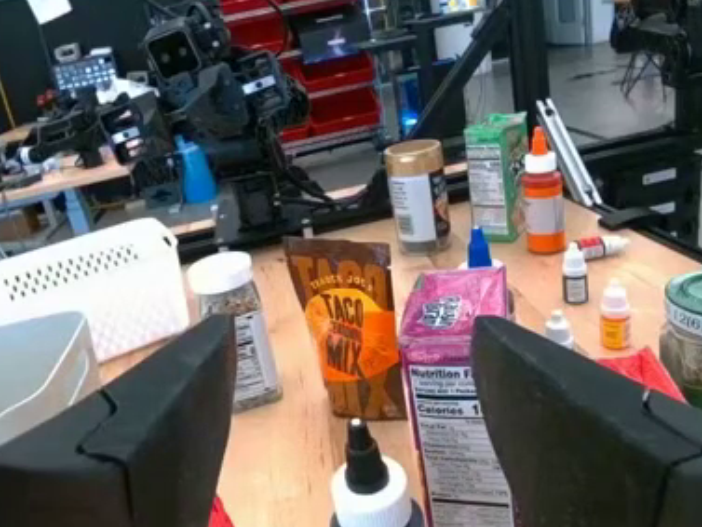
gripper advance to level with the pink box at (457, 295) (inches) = 6
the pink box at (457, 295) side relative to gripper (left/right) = right
